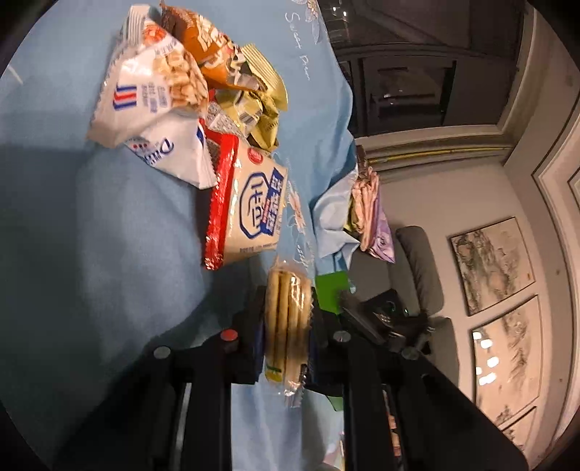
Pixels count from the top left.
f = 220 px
camera to point column 454, row 179 distance pls
I need it in centimeters. Roughly is fine. Tell me briefly. 139 cm.
is point column 387, row 87 closer than 170 cm to the camera Yes
Would you say point column 414, row 155 lies more than 88 cm from where the camera is? Yes
depth of point column 440, row 78
I need it in centimeters. Roughly is fine. Tell me briefly. Depth: 86 cm.
